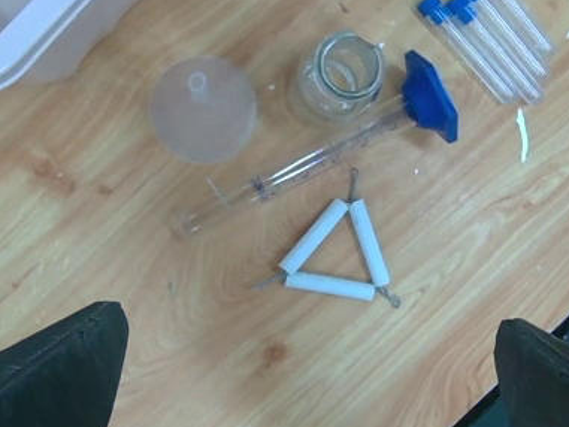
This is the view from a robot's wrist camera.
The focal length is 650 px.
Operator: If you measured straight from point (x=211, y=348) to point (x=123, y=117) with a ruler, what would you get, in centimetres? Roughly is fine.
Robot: roughly 15 cm
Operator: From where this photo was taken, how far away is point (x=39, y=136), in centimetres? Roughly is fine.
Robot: Around 38 cm.
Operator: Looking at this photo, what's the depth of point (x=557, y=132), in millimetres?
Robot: 408 mm.
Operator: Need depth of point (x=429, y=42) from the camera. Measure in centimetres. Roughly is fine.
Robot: I'd say 40 cm.
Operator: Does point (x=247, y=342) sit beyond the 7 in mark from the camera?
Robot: yes
